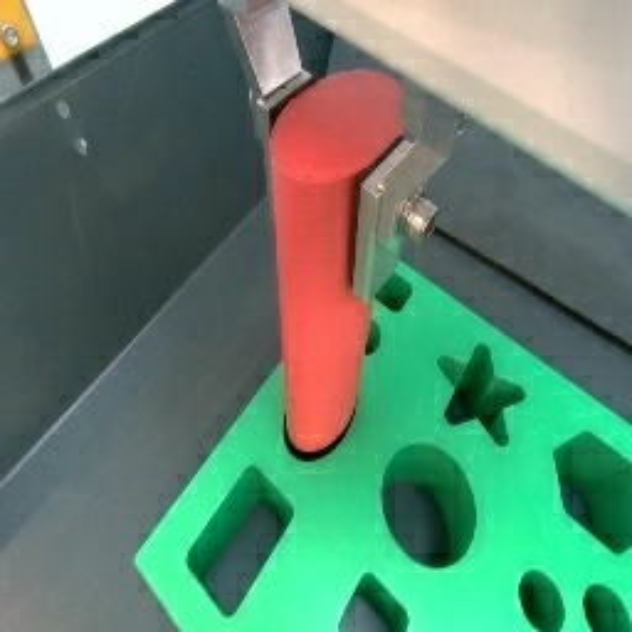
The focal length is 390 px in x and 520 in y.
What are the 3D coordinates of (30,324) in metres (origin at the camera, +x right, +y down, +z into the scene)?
(-0.187, 0.004, 0.256)

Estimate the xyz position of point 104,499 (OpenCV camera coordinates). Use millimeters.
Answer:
(-139, 94, 260)

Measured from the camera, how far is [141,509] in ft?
0.846

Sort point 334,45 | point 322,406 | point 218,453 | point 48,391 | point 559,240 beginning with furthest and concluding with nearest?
point 334,45 > point 559,240 > point 48,391 > point 218,453 > point 322,406

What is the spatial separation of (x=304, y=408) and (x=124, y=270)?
0.195 m

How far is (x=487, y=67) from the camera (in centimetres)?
6.9

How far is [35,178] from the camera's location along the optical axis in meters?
0.242

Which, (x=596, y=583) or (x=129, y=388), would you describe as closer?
(x=596, y=583)

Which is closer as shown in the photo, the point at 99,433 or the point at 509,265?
the point at 99,433

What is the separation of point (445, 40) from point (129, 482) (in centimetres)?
27.6

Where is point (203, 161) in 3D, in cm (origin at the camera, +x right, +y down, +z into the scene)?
(-9.2, -10.1, 33.7)

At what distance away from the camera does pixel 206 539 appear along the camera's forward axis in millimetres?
214

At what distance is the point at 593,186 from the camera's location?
6.6cm

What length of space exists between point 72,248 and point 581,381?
1.295 feet

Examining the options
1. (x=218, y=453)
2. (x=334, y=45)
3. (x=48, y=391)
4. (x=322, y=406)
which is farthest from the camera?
(x=334, y=45)

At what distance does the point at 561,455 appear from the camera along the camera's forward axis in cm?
24.4

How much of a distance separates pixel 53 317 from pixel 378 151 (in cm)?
25.7

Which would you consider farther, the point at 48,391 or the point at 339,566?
the point at 48,391

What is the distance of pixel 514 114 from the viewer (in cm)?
7.0

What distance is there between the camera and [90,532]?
25.1 cm

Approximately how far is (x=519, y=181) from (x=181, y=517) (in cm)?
33.9

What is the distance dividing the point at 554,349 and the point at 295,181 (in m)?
0.305

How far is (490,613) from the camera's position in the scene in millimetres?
189
